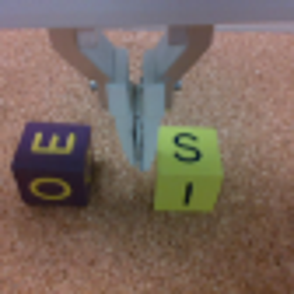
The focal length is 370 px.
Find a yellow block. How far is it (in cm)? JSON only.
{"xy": [190, 173], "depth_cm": 18.6}
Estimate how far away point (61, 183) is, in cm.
19.3
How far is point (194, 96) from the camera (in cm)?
28.2
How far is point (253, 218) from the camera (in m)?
0.208
